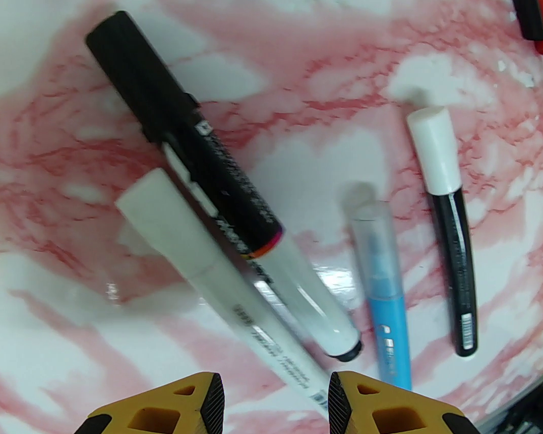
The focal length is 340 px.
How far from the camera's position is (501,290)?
172 mm

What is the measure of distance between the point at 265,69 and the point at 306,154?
1.22 inches

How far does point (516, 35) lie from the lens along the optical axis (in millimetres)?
125

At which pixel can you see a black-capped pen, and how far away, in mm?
(231, 193), 93 mm

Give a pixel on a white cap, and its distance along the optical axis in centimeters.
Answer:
(433, 146), 11.1 centimeters

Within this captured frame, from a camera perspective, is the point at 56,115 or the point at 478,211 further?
the point at 478,211

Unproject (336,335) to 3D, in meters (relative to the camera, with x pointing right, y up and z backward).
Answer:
(0.024, -0.043, -0.118)

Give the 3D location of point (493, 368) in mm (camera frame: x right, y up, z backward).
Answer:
(174, -119, -204)

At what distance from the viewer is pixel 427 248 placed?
0.14m

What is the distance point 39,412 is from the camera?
109mm

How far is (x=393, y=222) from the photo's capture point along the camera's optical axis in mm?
130

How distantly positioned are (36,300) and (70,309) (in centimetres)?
1.4

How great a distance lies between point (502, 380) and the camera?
221 mm

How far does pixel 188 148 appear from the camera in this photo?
0.09 meters

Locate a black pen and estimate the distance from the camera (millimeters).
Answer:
[460, 270], 134 millimeters

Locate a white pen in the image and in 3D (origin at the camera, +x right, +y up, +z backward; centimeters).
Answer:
(236, 296), at (-1.1, -2.4, -10.4)

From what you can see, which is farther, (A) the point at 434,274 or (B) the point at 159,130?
(A) the point at 434,274

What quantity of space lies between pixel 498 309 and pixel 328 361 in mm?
125

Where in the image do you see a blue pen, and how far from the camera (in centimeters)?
(390, 320), 12.8 centimeters

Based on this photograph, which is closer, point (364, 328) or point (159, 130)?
point (159, 130)

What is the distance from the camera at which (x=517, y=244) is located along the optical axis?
0.540 feet

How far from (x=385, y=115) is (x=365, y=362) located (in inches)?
4.40
